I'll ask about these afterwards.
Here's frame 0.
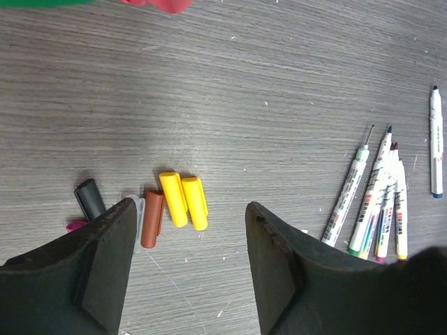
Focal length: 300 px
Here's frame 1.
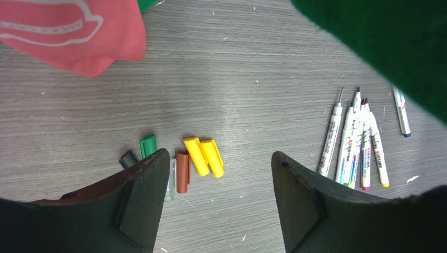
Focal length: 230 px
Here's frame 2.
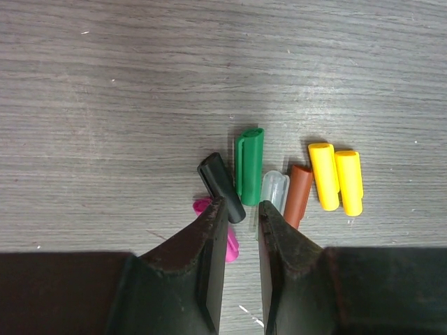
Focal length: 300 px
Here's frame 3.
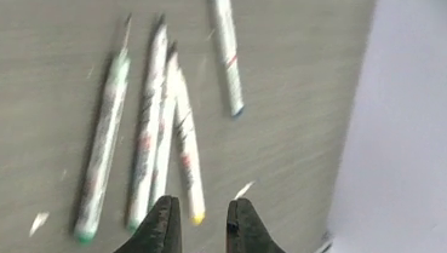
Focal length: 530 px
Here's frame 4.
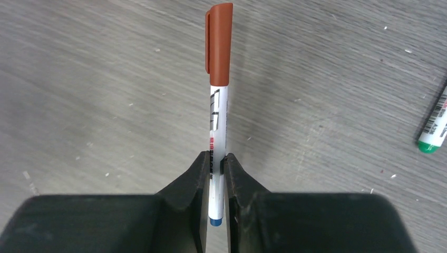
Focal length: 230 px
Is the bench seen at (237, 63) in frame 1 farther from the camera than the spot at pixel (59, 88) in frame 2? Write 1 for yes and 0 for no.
1
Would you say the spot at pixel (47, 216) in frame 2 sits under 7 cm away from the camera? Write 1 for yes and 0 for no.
0
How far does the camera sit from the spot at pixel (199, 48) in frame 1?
21.1 cm
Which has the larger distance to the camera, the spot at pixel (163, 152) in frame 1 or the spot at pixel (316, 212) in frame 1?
The spot at pixel (163, 152) in frame 1
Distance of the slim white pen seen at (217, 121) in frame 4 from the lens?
13.3 cm
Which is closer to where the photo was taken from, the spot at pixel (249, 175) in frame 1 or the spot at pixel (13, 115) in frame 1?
The spot at pixel (13, 115) in frame 1
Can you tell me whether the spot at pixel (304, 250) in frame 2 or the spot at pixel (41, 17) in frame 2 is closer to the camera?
The spot at pixel (304, 250) in frame 2
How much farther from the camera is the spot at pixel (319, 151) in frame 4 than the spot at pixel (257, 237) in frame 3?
7.2 cm
